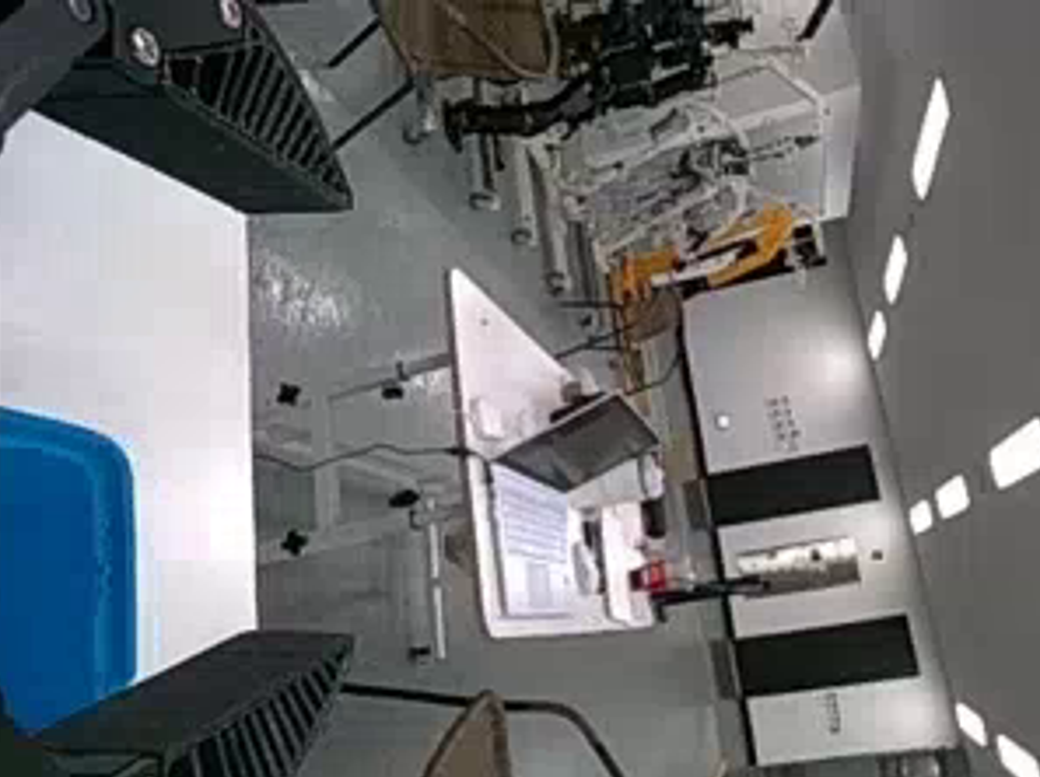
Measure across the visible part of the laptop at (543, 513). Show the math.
True size ~ 33.6 cm
Edges: (504, 587), (606, 396)
Apparent size = sqrt((606 - 504)**2 + (587 - 396)**2) = 217 px
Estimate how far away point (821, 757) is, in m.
9.169
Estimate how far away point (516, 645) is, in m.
3.084
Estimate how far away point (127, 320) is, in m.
0.488
